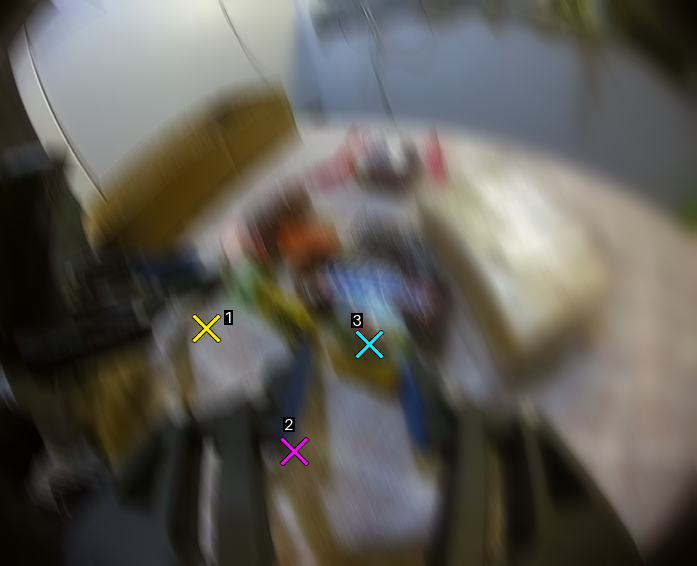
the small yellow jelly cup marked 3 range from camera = 4in.
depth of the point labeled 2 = 4in.
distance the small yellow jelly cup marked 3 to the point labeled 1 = 4in.
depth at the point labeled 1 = 6in.
